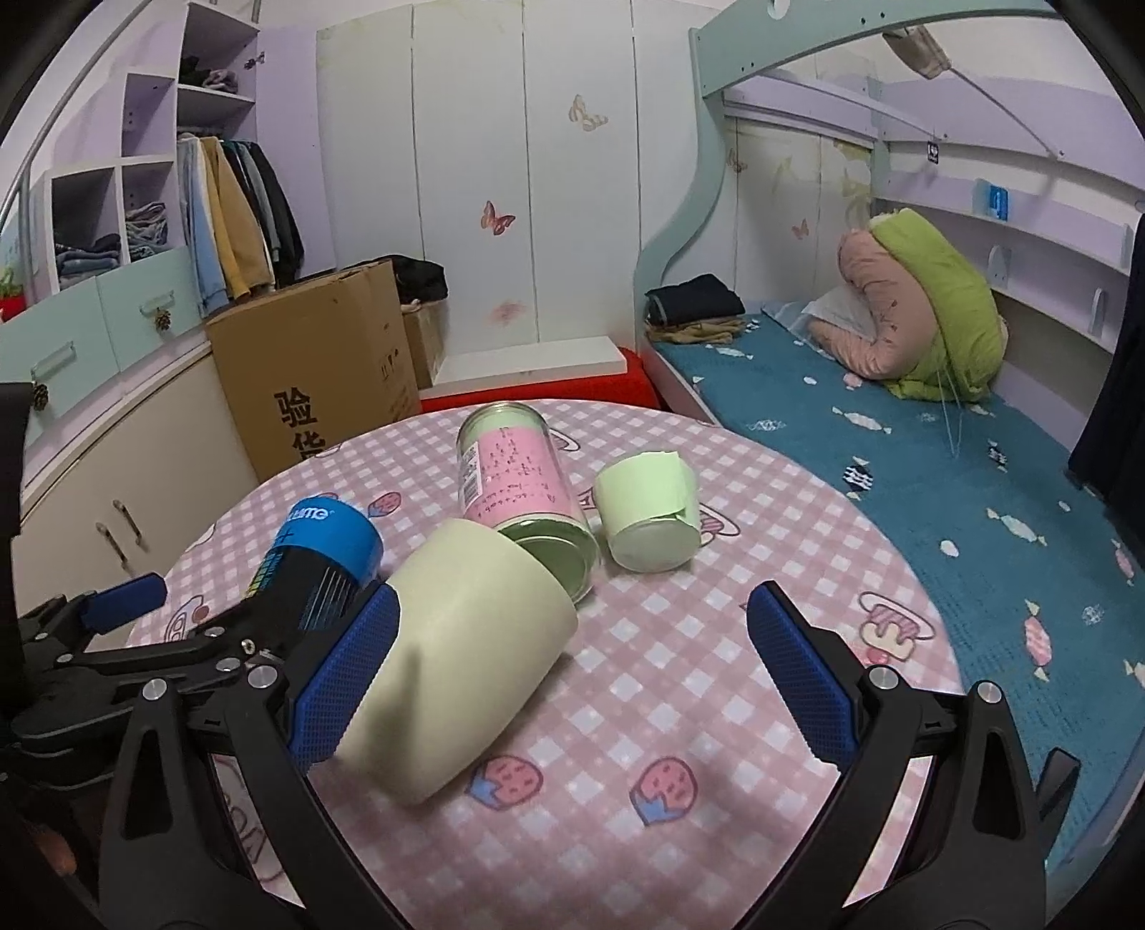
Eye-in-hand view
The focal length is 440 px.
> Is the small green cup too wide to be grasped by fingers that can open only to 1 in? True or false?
true
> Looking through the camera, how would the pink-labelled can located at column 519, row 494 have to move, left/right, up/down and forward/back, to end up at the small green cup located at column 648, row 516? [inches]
right by 2.5, down by 0.5 and forward by 0.3
